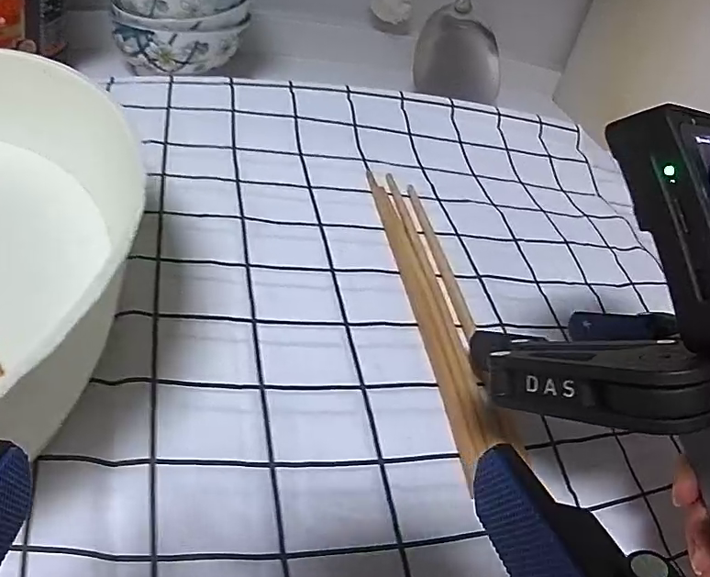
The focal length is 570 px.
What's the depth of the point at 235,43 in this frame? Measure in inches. 16.1in
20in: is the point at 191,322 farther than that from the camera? no
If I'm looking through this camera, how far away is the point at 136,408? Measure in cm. 20.9cm
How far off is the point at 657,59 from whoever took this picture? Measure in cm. 48.7cm
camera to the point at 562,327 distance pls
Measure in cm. 33.0cm
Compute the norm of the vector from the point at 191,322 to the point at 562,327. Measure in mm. 219mm
